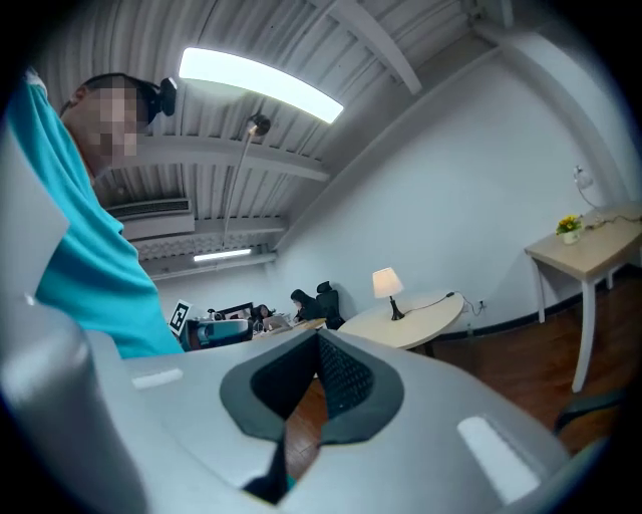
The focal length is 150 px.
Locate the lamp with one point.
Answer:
(385, 284)

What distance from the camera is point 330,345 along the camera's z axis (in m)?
0.087

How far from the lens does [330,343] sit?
8.7 cm

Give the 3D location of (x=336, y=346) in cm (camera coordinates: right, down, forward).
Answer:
(1.0, 5.5, 8.1)

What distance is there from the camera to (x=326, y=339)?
0.092 metres

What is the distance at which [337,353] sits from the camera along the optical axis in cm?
7.9

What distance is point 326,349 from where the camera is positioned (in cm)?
9.0

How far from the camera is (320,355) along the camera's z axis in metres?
0.096

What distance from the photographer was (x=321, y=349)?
0.095 m

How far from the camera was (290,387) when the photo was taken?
73 mm
